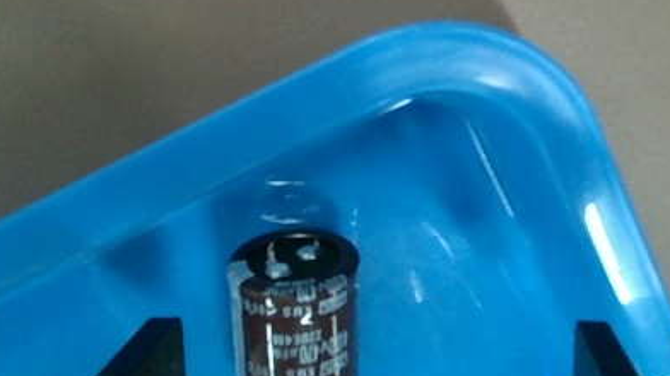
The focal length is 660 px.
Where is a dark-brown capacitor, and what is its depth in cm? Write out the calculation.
Position in the image: (298, 346)
Edges: (235, 344), (356, 344)
Apparent span = 356 - 235 = 121 px
True span: about 2.8 cm
Depth = focal length * true span / apparent span = 660 * 2.8 / 121 = 15.3 cm
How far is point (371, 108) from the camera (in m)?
0.129
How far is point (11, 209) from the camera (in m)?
0.158
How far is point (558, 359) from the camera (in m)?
0.191
